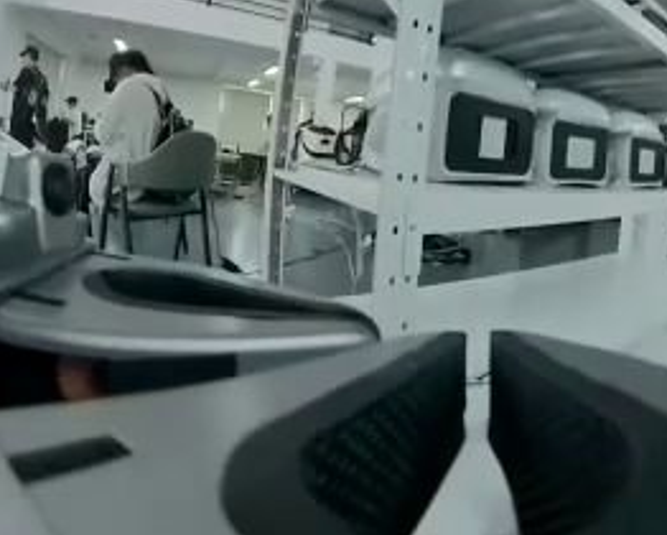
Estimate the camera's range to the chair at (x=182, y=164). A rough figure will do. 176 cm
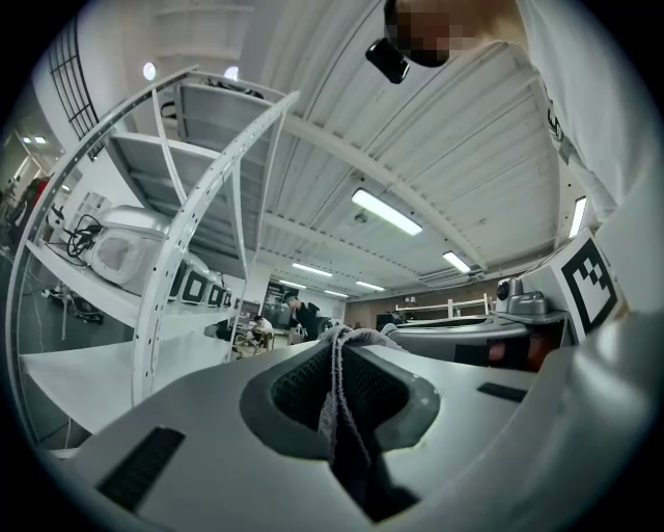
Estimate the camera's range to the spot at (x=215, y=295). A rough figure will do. 99 cm
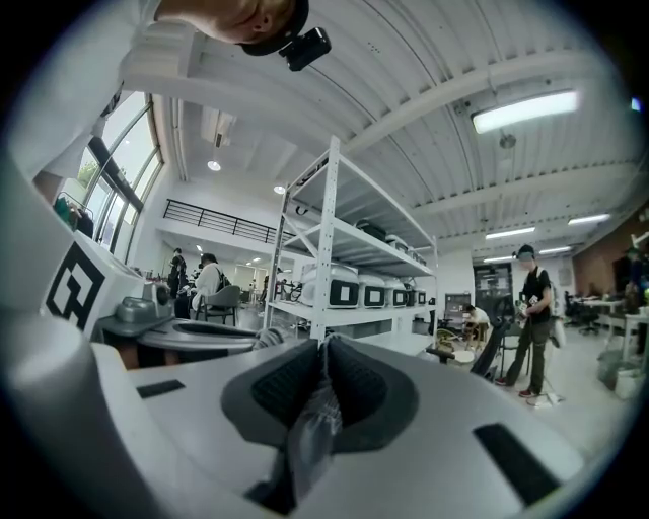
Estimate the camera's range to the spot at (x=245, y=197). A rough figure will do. 541 cm
